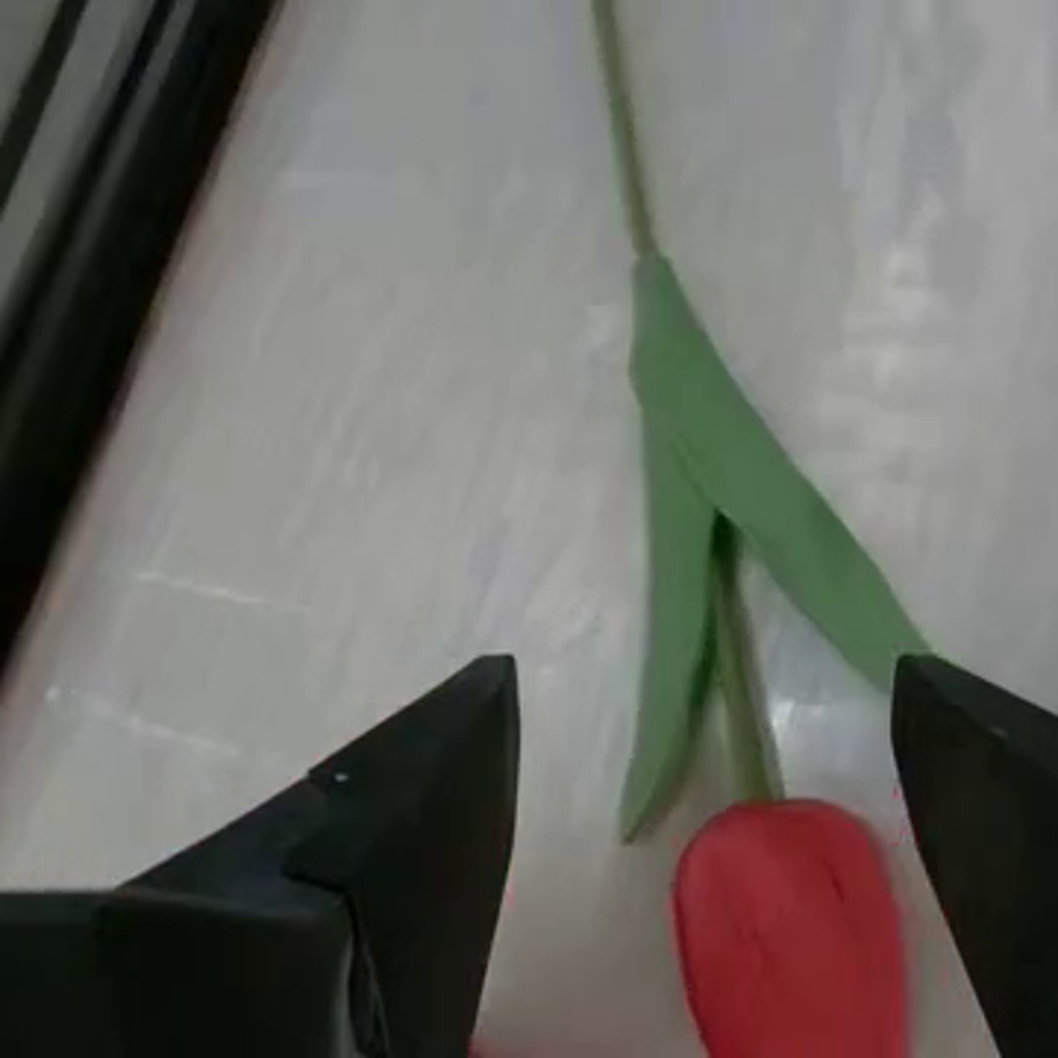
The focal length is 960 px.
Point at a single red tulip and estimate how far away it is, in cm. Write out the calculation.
Pixel: (786, 912)
Edges: (674, 928), (900, 928)
Span in pixels = 900 - 674 = 226 px
Real span ≈ 3.4 cm
Depth = focal length × real span / span in pixels = 960 × 3.4 / 226 = 14.4 cm
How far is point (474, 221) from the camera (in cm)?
20.4
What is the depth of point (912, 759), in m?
0.099
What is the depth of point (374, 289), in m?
0.207
